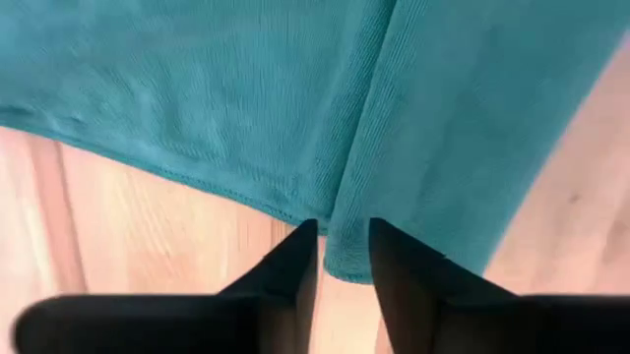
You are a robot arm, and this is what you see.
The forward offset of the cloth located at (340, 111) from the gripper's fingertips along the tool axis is 0.037 meters.
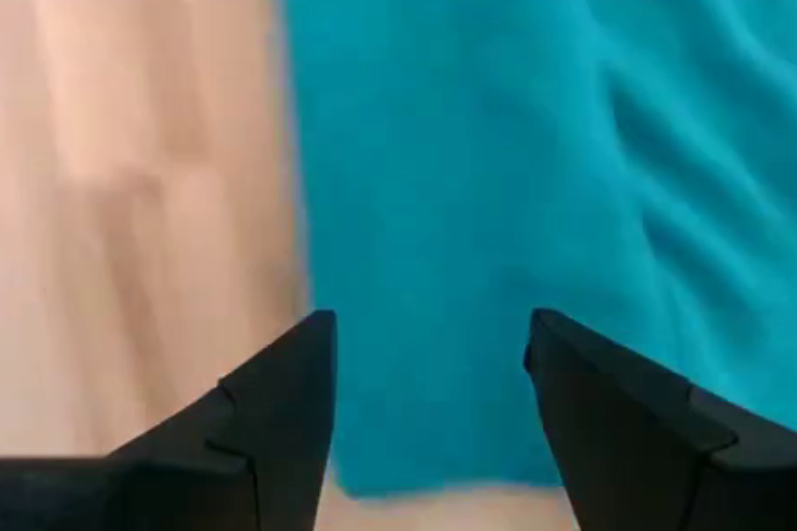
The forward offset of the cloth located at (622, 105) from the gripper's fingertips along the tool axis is 0.083 meters.
